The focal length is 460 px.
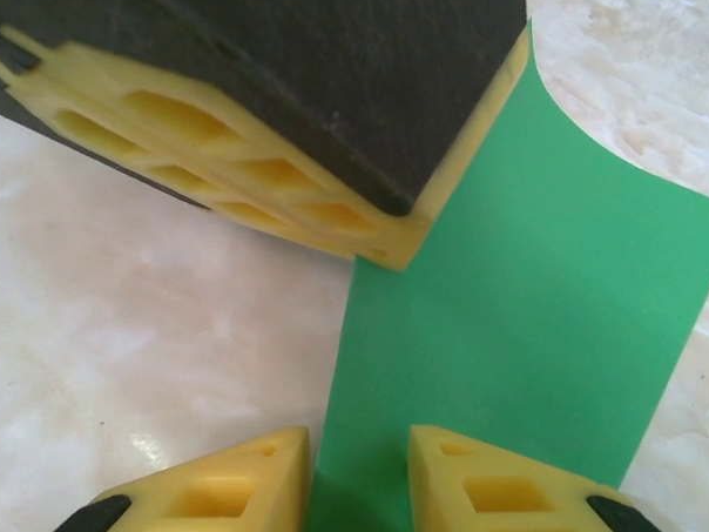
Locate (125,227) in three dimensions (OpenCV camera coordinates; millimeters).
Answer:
(-61, -10, 123)

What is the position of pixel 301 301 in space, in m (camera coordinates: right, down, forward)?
(-0.014, 0.009, 0.123)

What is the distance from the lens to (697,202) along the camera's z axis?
6.26 inches

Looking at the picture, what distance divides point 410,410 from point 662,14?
293mm

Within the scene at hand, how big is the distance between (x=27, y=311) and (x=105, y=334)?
0.02 meters

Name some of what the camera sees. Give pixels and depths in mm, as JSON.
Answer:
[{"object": "paper", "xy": [534, 316], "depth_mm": 128}]

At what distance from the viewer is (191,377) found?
107 mm

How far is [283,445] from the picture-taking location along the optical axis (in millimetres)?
79

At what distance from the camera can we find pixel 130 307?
0.11m

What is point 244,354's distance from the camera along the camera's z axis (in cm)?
11.2

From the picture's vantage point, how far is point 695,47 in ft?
0.83

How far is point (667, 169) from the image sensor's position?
0.19 metres

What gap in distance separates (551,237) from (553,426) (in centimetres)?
5.8

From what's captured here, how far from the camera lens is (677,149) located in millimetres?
197

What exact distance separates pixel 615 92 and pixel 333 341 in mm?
184

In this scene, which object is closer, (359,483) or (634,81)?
(359,483)

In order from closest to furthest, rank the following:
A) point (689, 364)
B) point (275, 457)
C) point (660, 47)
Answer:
1. point (275, 457)
2. point (689, 364)
3. point (660, 47)

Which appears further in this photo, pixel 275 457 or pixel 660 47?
pixel 660 47
